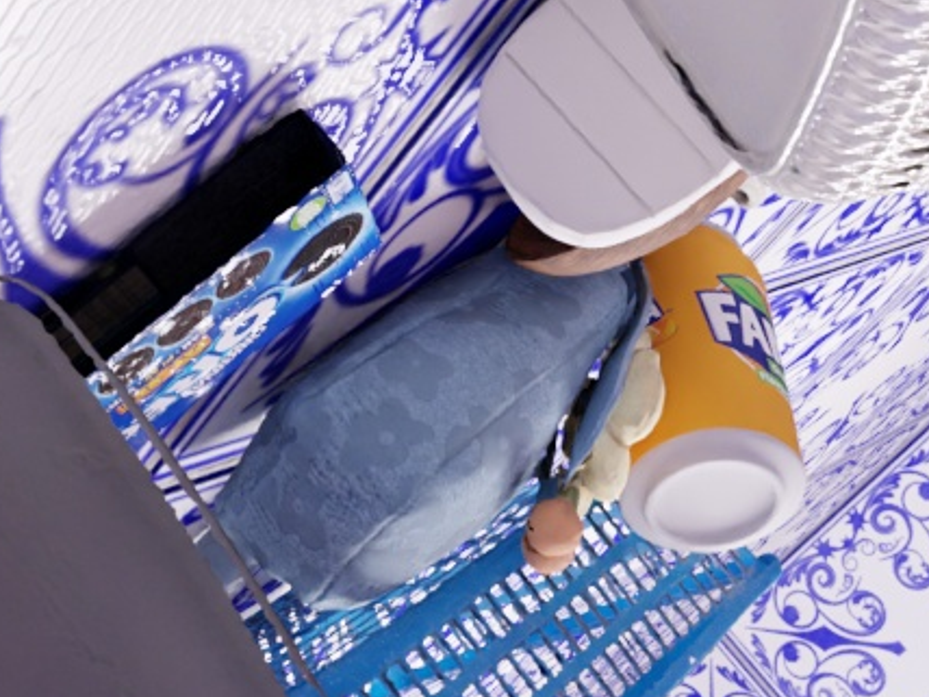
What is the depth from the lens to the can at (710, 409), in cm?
87.0
